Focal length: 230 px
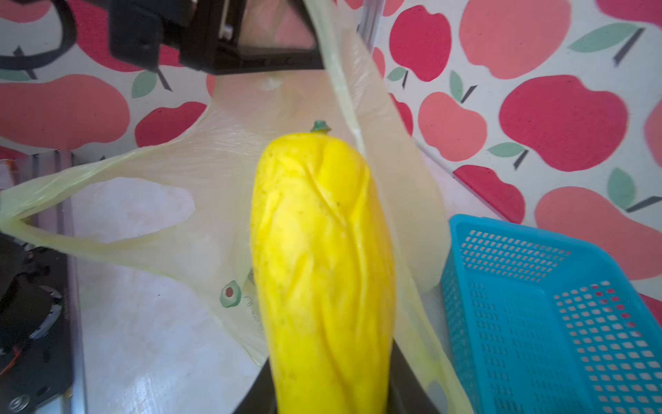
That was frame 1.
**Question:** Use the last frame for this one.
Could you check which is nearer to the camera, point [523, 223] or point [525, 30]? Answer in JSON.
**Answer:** {"result": "point [525, 30]"}

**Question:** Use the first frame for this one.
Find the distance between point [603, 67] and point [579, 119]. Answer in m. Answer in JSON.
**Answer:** {"result_m": 0.076}

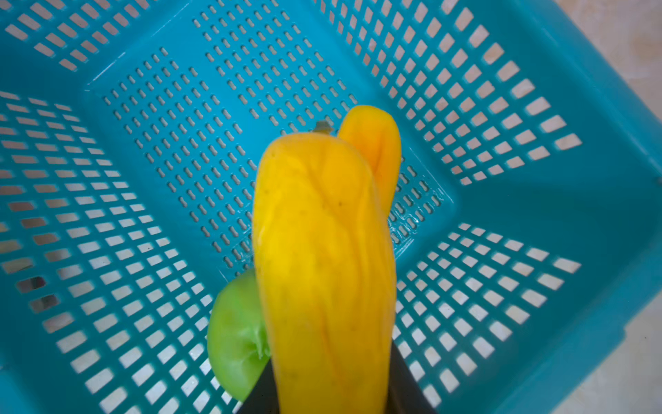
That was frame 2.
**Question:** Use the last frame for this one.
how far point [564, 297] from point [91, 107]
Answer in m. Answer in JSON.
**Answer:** {"result_m": 0.343}

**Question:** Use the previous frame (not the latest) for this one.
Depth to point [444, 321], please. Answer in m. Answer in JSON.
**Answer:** {"result_m": 0.365}

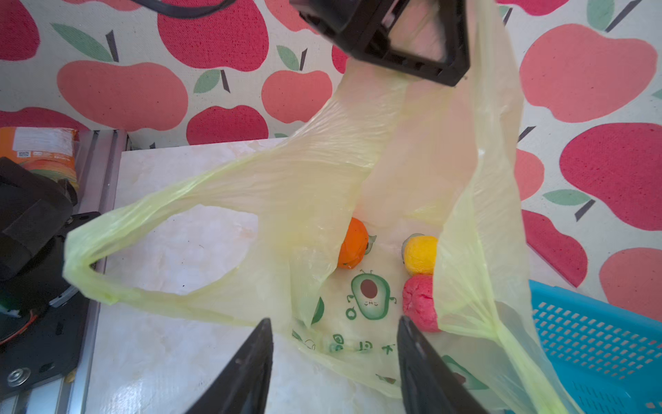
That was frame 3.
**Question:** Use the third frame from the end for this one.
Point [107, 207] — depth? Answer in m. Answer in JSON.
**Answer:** {"result_m": 0.392}

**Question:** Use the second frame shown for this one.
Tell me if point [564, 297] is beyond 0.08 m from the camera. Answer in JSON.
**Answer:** {"result": true}

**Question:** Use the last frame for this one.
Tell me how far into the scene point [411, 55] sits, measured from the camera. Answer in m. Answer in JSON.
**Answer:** {"result_m": 0.125}

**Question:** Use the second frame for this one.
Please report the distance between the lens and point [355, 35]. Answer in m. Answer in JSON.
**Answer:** {"result_m": 0.178}

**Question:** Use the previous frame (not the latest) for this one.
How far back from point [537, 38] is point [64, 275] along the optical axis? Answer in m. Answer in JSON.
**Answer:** {"result_m": 0.023}

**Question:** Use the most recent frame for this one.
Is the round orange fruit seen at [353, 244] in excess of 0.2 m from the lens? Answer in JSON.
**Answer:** {"result": true}

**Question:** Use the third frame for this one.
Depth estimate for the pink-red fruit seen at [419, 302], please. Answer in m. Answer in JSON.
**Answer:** {"result_m": 0.295}

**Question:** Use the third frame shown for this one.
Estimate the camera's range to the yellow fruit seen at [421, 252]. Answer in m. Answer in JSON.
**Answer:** {"result_m": 0.332}

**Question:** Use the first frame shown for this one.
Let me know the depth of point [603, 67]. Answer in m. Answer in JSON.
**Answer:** {"result_m": 0.363}

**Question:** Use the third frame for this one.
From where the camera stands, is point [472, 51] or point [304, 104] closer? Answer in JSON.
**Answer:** {"result": "point [472, 51]"}

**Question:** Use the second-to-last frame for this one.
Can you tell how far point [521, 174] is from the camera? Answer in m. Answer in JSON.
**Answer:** {"result_m": 0.141}

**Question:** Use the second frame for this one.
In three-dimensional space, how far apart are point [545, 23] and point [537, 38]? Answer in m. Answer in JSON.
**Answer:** {"result_m": 0.005}

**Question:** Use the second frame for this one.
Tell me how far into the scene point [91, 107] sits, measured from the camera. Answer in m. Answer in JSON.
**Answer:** {"result_m": 0.197}

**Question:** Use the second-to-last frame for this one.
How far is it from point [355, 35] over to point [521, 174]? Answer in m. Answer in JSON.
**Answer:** {"result_m": 0.147}

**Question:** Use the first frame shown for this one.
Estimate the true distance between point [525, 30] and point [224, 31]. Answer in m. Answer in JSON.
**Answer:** {"result_m": 0.546}

